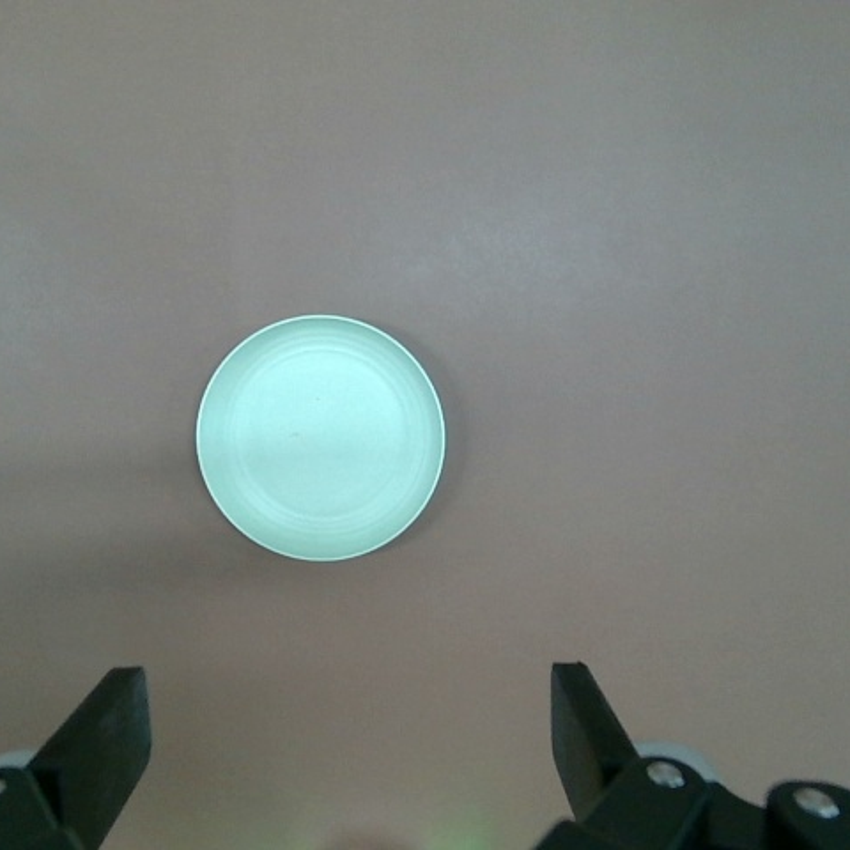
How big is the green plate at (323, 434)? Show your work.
Actual size ≈ 22.4 cm
Opposite edges: (197, 438), (443, 438)
Size in the image = 443 − 197 = 246 px
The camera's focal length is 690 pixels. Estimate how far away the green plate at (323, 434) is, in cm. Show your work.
Distance from the camera = focal length × actual size ÷ size in the image = 690 × 22.4 ÷ 246 = 62.8 cm
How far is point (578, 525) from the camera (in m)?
0.655
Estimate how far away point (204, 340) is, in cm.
63.0
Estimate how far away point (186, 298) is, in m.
0.625
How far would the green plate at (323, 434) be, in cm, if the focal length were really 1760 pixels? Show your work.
Distance from the camera = focal length × actual size ÷ size in the image = 1760 × 22.4 ÷ 246 = 160.3 cm
